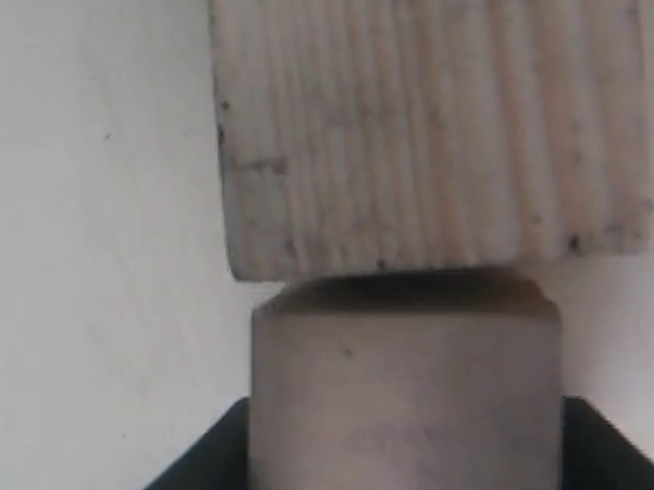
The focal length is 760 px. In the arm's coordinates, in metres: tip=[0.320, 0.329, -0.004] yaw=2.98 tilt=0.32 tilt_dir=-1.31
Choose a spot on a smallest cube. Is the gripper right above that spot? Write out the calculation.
Smallest cube: at (404, 449)
Going straight down, the gripper lands at: (405, 444)
Offset right in the picture ≈ 0.004 m
Offset up in the picture ≈ 0.009 m
Picture right, in the arm's axes = (cos(yaw), sin(yaw)) = (cos(2.98), sin(2.98)) = (-0.987, 0.161)
Picture up, in the arm's axes = (-sin(yaw), cos(yaw)) = (-0.161, -0.987)
Move = offset right × picture right + offset up × picture up = 0.004 × (-0.987, 0.161) + 0.009 × (-0.161, -0.987) = (-0.005, -0.008) m
Target = tip + move = (0.320, 0.329) + (-0.005, -0.008) = (0.315, 0.321) m
Length of the move = √((-0.005)² + (-0.008)²) = 0.009 m
Lined up (within 0.02 m)? 0.009 < 0.02, so yes
